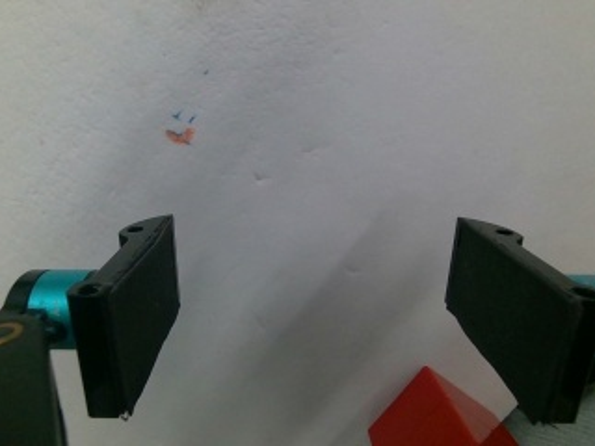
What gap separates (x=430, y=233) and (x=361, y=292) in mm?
29

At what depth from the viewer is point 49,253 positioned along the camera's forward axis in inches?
5.26

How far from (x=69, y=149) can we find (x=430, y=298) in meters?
0.129

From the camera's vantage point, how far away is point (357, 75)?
0.416 ft

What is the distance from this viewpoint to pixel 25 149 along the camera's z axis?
12.9 centimetres

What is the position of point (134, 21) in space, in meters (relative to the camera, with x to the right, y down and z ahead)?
(-0.052, -0.064, 0.125)

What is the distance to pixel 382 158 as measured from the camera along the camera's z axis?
13.0cm

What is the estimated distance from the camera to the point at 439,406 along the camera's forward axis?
0.122 metres

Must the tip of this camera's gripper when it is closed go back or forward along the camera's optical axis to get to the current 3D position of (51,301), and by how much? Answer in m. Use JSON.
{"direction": "back", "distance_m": 0.040}

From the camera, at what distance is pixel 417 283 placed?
13.4cm

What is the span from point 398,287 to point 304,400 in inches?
2.01

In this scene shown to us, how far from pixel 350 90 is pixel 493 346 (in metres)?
0.082

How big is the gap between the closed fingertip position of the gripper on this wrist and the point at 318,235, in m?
0.019

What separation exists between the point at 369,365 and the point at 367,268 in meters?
0.033

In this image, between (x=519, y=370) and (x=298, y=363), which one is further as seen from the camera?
(x=298, y=363)

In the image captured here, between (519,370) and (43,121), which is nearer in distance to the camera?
(519,370)

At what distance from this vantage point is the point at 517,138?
12.9 cm

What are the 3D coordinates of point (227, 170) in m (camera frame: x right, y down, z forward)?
(-0.023, -0.017, 0.130)

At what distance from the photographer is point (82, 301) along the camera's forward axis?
65 millimetres

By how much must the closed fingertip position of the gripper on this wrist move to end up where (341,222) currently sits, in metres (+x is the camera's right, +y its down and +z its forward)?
(0.011, -0.008, 0.018)

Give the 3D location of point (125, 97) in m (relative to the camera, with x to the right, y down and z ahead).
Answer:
(-0.056, -0.041, 0.128)

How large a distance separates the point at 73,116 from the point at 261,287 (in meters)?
0.084

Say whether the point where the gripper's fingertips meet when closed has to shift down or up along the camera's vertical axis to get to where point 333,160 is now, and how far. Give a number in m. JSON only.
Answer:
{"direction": "up", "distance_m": 0.027}

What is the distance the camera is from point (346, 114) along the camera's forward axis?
0.128 meters
